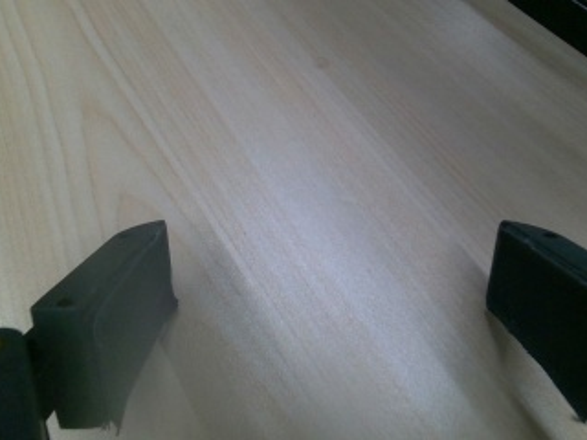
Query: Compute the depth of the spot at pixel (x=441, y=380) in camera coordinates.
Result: 92 millimeters
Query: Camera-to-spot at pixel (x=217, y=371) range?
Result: 94 millimeters
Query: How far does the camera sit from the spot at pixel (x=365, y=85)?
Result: 137 millimeters
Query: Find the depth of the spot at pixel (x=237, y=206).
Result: 115 millimeters
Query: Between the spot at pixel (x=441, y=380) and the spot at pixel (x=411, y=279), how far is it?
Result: 25 millimeters
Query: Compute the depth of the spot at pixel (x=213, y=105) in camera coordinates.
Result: 134 millimeters
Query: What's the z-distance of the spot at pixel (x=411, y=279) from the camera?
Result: 103 millimeters
